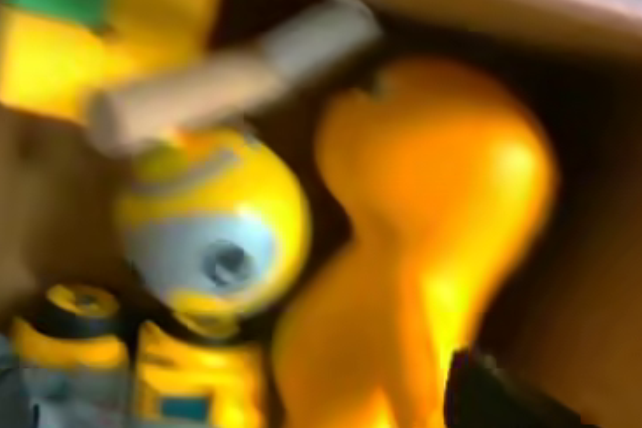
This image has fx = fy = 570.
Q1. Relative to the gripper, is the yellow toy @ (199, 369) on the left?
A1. yes

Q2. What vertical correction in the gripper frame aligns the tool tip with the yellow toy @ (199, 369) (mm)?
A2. 56 millimeters down

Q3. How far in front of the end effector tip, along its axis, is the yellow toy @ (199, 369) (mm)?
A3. around 60 millimeters

